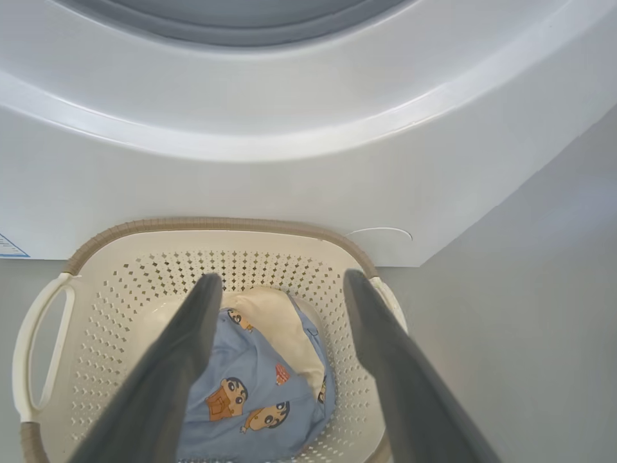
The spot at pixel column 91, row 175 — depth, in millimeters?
241 mm.
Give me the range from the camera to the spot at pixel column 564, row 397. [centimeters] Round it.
46 cm.
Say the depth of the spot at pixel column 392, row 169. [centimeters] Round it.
27 cm.
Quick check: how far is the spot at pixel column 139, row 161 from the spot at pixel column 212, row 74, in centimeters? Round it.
9 cm.
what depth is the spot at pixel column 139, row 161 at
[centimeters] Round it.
23 cm.
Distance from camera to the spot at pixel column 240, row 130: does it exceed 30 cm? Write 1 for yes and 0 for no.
0
